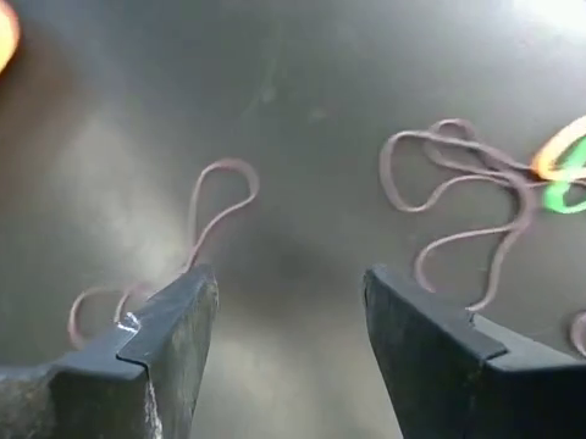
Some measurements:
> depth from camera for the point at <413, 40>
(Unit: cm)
roughly 24.8 centimeters
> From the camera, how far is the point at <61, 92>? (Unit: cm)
roughly 23.4 centimeters
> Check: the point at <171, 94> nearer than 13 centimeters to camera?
no
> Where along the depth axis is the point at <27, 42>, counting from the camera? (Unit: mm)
roughly 235 millimeters
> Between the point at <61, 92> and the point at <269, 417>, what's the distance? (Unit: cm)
roughly 23.4 centimeters
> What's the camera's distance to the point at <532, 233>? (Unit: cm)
roughly 24.2 centimeters
